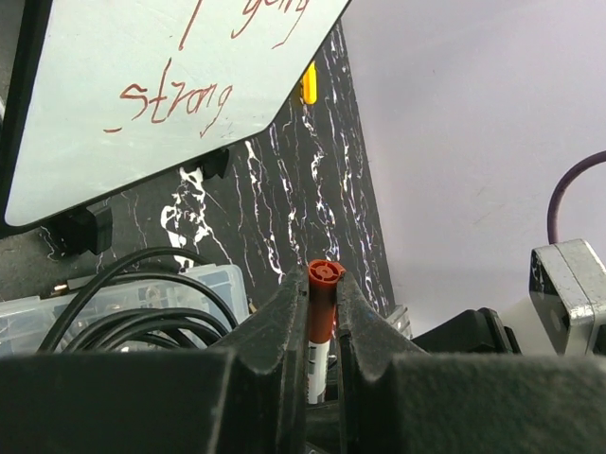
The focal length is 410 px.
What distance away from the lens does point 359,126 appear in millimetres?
796

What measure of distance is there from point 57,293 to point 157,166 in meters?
0.113

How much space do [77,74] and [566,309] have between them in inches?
8.83

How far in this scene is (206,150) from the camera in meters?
0.355

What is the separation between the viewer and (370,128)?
834mm

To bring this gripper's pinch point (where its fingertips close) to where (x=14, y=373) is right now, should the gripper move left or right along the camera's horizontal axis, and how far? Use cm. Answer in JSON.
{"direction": "left", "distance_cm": 3.1}

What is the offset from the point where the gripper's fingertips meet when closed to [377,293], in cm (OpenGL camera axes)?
(12.6, -10.0, -57.4)

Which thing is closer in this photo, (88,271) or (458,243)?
(88,271)

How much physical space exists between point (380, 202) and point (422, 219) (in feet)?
0.304

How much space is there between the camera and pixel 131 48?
19.0 centimetres

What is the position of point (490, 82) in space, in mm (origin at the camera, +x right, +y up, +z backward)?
(340, 261, -719)

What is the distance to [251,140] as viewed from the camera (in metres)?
0.466

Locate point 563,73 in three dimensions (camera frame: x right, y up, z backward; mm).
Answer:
(442, 261, -662)

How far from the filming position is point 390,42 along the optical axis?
805 millimetres

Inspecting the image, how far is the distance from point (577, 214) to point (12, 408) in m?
0.798

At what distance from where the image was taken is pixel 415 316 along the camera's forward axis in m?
0.811

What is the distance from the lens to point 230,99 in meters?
0.318

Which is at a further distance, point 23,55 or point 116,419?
point 23,55

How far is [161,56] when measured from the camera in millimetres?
211

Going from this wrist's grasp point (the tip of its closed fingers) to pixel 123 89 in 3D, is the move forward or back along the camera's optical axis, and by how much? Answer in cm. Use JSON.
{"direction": "forward", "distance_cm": 5.7}

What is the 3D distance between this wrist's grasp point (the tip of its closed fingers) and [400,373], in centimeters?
11.7

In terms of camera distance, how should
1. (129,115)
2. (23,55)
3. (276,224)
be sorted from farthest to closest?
(276,224), (129,115), (23,55)

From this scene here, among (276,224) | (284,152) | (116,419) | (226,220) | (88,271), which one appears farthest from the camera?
(284,152)

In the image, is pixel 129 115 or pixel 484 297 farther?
pixel 484 297

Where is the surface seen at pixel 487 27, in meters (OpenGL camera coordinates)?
(0.333, 0.360, -0.717)

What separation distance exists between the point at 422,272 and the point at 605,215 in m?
0.326

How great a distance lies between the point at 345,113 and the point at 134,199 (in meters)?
0.508
